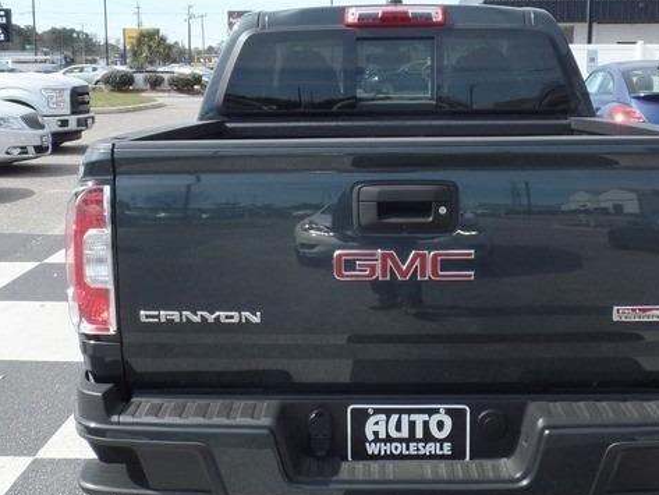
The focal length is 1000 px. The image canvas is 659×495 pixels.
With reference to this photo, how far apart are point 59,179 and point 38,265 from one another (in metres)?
5.77

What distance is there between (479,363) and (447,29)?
6.49 ft

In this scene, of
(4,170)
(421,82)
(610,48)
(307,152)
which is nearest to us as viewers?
(307,152)

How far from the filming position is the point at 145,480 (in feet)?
9.54

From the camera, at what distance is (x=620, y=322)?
109 inches

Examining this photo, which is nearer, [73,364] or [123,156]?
[123,156]

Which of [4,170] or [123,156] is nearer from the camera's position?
[123,156]

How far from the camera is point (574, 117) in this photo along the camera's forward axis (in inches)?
172

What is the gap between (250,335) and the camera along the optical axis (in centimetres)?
283

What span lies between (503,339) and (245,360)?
2.39 ft

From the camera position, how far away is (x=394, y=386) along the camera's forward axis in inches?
113

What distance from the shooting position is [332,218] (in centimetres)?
273

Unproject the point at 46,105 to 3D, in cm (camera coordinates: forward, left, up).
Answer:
(1659, 467, 236)

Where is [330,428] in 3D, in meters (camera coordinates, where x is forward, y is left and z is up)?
(2.85, 0.00, -0.51)

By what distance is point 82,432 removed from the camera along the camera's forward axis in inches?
113

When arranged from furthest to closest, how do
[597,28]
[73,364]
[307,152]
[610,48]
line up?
[597,28], [610,48], [73,364], [307,152]

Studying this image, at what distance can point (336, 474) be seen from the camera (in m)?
2.81

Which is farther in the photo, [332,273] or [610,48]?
[610,48]

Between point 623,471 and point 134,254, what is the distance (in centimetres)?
146

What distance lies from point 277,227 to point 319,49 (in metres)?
1.94

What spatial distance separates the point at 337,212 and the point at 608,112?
37.0 feet

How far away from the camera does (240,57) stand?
4.51 m

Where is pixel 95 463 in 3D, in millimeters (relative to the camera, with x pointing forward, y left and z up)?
(3011, 688, -633)
